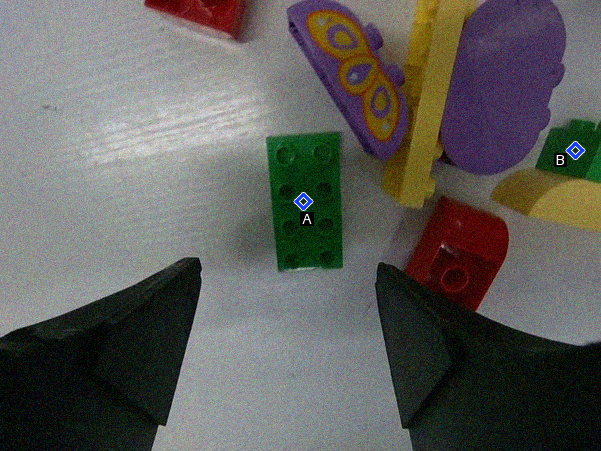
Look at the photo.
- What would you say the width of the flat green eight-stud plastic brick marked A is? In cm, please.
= 3.1
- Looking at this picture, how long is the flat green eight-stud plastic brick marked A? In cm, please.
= 6.2
